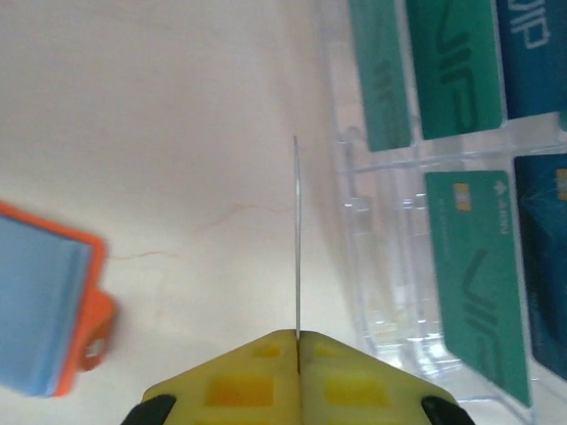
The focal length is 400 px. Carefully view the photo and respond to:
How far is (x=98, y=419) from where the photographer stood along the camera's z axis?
243 millimetres

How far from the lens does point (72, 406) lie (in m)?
0.244

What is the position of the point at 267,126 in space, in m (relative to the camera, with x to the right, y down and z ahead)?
(-0.008, -0.045, 0.208)

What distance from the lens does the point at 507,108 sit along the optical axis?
135mm

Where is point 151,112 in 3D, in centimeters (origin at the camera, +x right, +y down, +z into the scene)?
(-7.0, -5.3, 21.4)

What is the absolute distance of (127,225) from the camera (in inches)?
8.83

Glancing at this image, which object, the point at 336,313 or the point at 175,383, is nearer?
the point at 175,383

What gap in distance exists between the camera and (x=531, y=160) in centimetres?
14.5

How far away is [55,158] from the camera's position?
8.79 inches

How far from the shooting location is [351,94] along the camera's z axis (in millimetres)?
201

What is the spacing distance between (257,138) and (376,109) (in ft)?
0.203

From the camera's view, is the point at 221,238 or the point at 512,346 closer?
the point at 512,346

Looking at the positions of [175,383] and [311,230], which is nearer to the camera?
[175,383]

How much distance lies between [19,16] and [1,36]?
1.5 centimetres

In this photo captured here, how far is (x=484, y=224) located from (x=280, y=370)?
109mm

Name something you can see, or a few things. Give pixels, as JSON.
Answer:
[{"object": "clear rack", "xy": [376, 269]}]

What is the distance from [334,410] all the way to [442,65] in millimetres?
137

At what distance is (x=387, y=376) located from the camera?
0.070m
